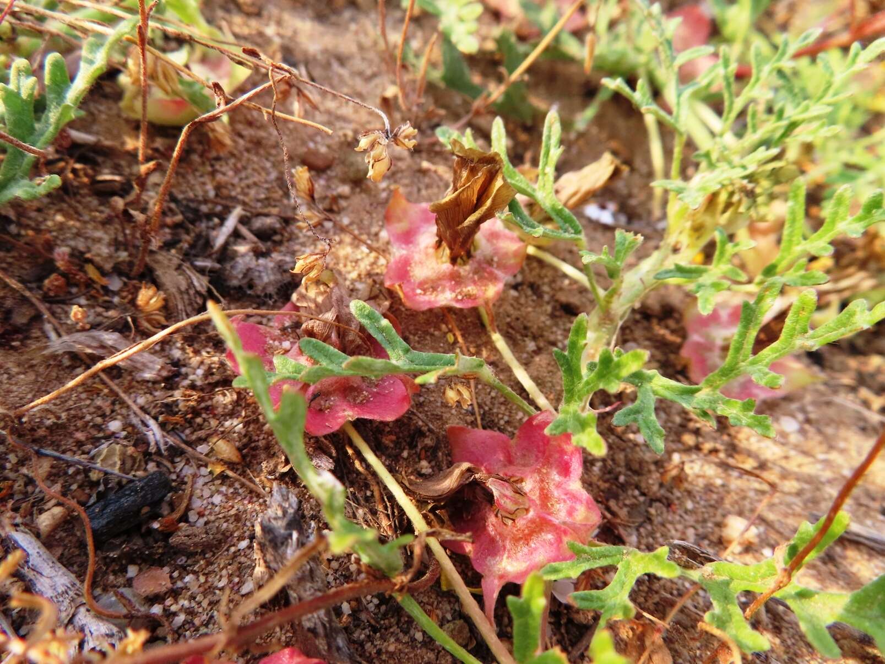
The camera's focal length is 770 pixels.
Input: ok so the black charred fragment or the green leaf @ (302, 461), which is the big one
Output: The green leaf.
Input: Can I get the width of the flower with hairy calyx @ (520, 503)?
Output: Approx. 0.9 inches.
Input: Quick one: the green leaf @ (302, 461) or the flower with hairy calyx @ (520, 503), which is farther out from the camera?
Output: The flower with hairy calyx.
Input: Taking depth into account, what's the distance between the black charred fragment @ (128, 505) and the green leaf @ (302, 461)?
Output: Approx. 1.5 inches.
